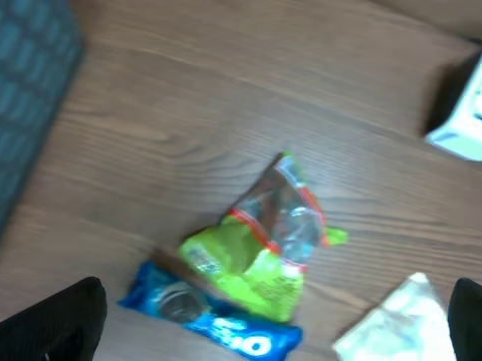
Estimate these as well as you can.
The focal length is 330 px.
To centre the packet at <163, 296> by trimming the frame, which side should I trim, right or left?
right
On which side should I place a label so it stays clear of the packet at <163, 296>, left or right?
right
